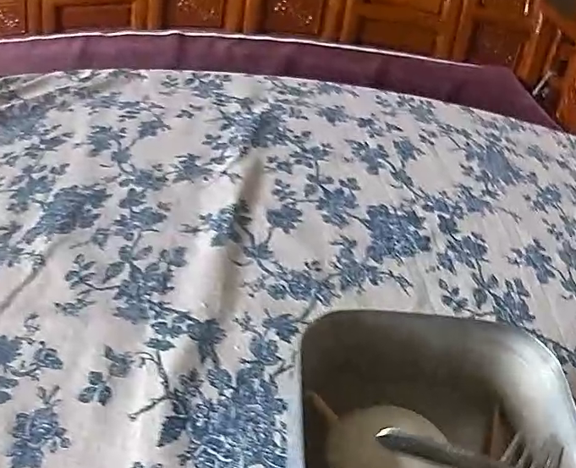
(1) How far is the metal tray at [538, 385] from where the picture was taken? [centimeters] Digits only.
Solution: 21.7
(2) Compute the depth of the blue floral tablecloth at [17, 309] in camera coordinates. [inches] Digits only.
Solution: 10.6
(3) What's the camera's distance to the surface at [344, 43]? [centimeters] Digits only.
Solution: 116.7
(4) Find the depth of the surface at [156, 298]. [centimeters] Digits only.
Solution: 28.8
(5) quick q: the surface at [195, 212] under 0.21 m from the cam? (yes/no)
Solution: no
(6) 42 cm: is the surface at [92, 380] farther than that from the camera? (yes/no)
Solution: no
